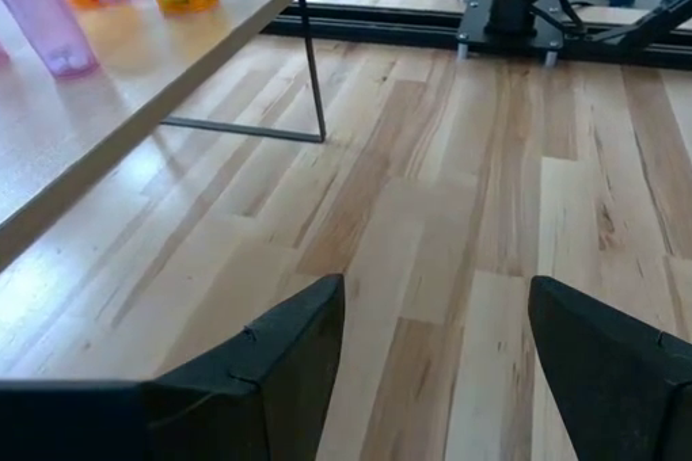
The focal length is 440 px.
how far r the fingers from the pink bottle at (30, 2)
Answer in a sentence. The distance from the fingertips to the pink bottle at (30, 2) is 0.239 metres.
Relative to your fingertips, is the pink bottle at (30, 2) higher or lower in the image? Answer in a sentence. The pink bottle at (30, 2) is higher in the image.
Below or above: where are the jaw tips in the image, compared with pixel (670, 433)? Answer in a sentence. In the image, the jaw tips are above pixel (670, 433).
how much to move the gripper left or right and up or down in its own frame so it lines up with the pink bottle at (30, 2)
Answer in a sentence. In the end effector's frame, pointing the fingers straight at the pink bottle at (30, 2) calls for a shift of 0.185 metres to the left and 0.082 metres up.
